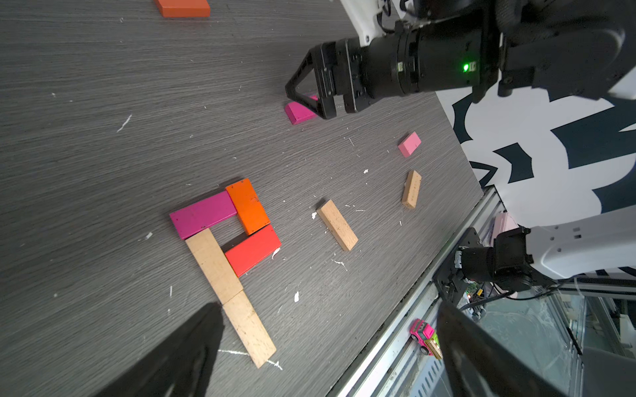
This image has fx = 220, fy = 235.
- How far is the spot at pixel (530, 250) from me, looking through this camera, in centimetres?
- Depth: 35.0 centimetres.
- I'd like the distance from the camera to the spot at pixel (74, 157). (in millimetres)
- Roughly 212 millimetres.
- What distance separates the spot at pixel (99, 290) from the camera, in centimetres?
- It's about 19.9 centimetres away.
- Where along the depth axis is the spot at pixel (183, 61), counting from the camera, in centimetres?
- Close to 28.8 centimetres.
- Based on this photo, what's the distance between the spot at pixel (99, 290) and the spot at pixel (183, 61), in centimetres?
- The distance is about 25.8 centimetres.
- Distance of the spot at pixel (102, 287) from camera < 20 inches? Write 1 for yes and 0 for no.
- 1
